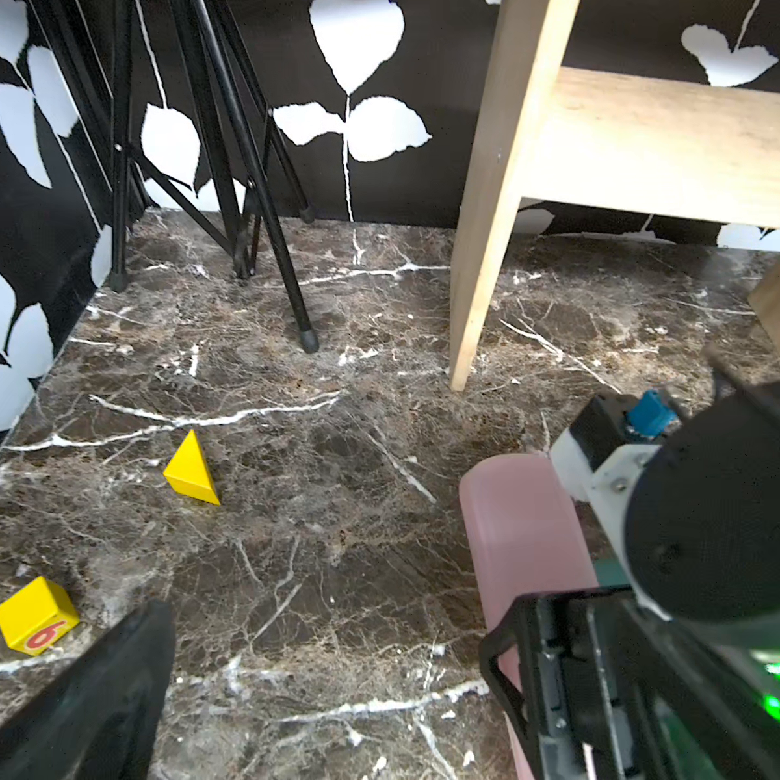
Taking the yellow wedge as reference, does the yellow cube at [35, 615] lie to the right or left of it in the picture?
Answer:
left
In the image, is the yellow cube at [35, 615] up or down from the yellow wedge?
Answer:
down
